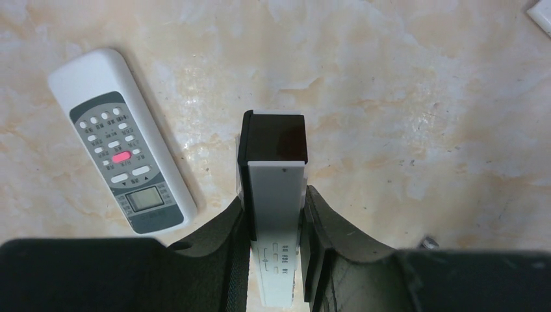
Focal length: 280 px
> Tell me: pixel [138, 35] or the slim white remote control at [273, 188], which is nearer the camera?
slim white remote control at [273, 188]
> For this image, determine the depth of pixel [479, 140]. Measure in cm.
17.5
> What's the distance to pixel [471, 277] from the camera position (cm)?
3.1
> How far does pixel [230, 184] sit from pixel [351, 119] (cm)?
9.8
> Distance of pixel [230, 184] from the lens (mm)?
209
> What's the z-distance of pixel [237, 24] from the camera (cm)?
17.1
